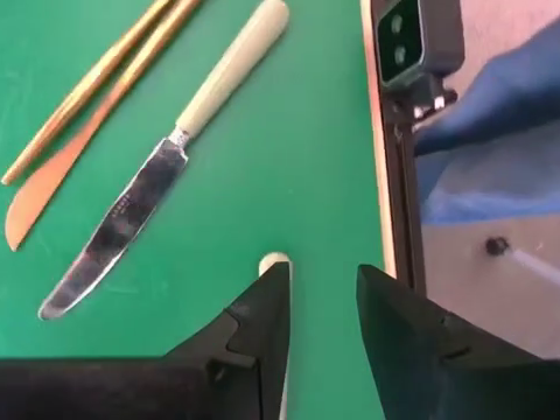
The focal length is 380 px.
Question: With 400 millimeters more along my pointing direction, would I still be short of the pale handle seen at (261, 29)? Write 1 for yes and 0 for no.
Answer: 0

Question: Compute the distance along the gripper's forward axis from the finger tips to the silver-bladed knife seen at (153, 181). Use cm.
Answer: Around 11.1 centimeters to go.

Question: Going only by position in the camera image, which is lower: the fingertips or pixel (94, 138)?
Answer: In the camera image, the fingertips appear lower than pixel (94, 138).

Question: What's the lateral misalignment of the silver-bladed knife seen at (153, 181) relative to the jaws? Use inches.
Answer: It's 3.5 inches left.

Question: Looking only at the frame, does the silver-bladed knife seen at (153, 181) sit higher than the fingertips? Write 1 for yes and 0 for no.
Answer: 1.

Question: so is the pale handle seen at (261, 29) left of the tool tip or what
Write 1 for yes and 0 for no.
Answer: 1

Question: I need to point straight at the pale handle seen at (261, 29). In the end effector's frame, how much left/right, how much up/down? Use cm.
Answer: It's 2.8 centimeters left and 8.2 centimeters up.

